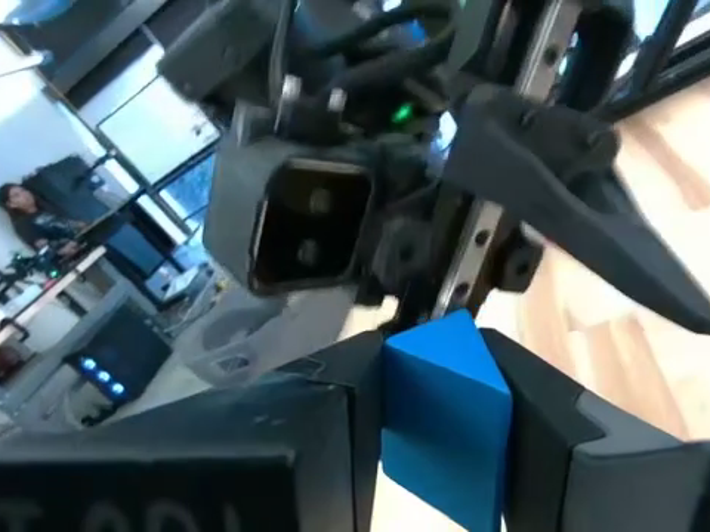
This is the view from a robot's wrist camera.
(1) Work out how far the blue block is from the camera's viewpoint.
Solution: 86 mm
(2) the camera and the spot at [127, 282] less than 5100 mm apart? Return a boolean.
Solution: True
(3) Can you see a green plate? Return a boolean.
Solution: False
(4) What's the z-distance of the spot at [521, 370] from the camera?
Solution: 81 mm
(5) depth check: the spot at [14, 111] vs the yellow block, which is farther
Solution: Not visible
